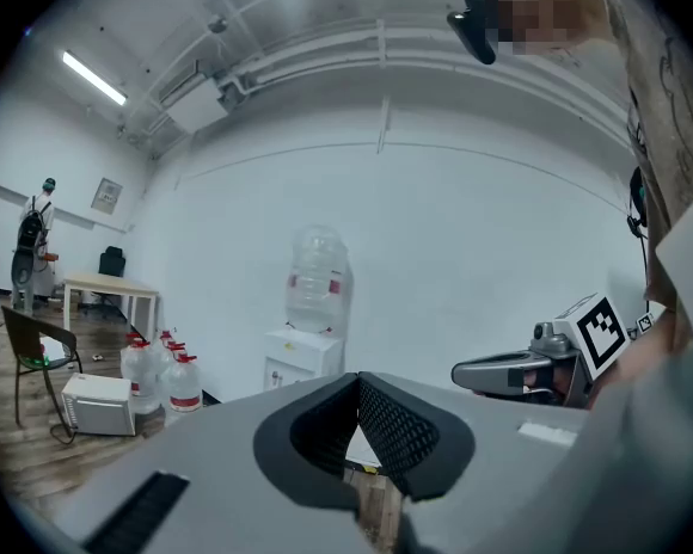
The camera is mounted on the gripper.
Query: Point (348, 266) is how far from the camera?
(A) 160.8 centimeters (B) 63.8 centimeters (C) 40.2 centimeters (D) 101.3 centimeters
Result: D
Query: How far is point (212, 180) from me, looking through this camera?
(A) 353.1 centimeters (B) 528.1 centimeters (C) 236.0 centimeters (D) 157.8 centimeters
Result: D
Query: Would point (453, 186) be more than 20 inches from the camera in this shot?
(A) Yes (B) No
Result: A
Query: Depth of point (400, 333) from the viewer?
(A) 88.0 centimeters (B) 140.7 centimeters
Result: A
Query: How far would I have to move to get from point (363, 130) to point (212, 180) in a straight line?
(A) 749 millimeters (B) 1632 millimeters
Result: B
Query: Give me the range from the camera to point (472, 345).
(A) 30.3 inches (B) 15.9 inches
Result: A
